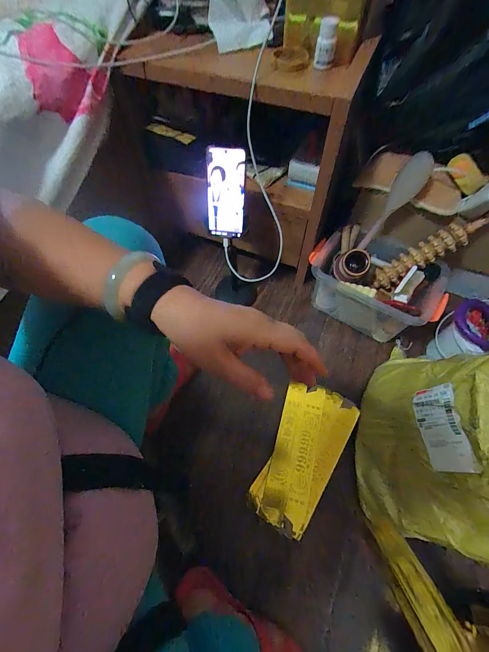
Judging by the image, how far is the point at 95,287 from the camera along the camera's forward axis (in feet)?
0.815

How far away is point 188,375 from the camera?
2.093ft

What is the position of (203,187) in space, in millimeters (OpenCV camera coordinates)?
(-97, -332, 664)

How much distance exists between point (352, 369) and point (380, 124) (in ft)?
1.703

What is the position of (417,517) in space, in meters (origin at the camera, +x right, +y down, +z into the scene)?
(0.279, 0.309, 0.449)

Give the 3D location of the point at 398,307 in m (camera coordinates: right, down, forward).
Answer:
(0.322, -0.038, 0.582)

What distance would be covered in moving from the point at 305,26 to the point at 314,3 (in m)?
0.031

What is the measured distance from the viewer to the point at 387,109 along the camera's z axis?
503mm

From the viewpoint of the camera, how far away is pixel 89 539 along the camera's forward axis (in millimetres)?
231

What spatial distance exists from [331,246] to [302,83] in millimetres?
333

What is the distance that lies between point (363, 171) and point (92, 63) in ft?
1.882

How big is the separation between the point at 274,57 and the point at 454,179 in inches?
16.37

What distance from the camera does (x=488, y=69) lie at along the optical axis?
45.3 centimetres

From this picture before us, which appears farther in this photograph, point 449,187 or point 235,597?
point 449,187

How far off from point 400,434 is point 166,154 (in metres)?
0.749

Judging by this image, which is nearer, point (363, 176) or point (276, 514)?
point (276, 514)

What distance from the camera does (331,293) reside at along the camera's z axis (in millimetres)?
735

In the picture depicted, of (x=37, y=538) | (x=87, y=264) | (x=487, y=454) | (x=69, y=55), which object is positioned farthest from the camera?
(x=69, y=55)

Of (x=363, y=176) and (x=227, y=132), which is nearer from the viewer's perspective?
(x=227, y=132)

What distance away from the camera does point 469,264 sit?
686 millimetres

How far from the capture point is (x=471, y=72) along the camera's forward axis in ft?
1.500

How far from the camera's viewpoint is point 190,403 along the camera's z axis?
63.8 centimetres

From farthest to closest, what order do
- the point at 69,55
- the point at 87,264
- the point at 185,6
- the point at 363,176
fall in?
the point at 363,176 → the point at 185,6 → the point at 69,55 → the point at 87,264
